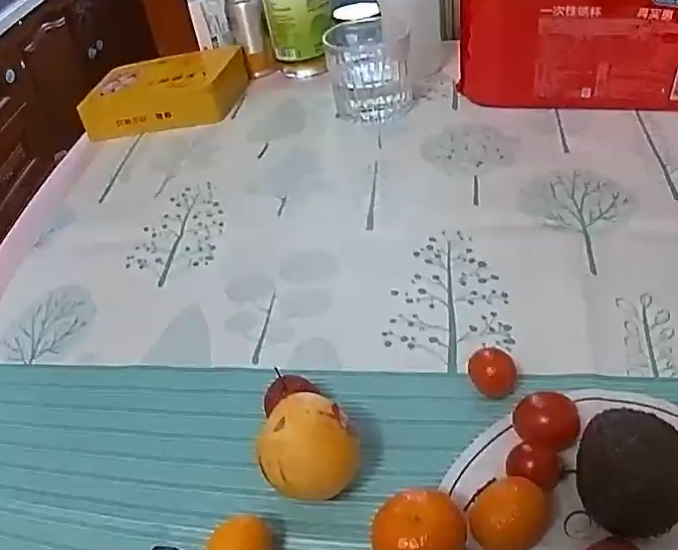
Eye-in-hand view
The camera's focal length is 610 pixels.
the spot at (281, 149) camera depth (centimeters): 57.5
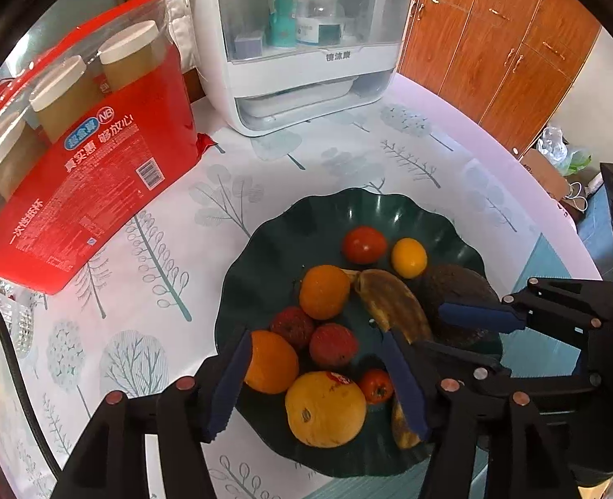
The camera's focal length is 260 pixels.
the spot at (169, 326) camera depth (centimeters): 20.1
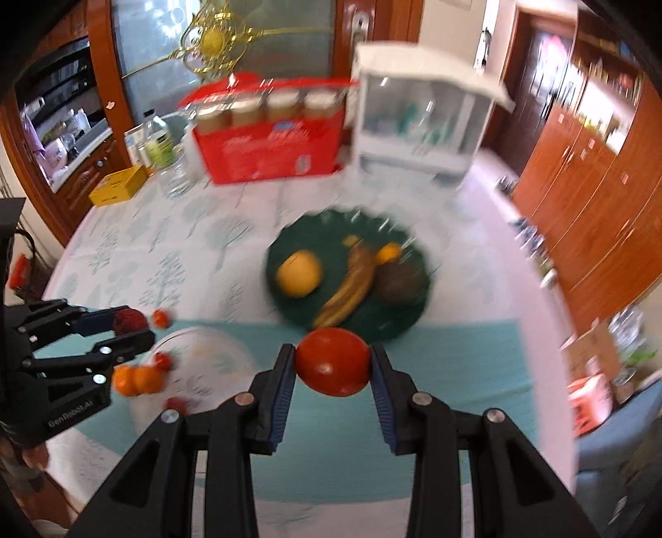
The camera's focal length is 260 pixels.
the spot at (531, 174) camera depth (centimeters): 142.6
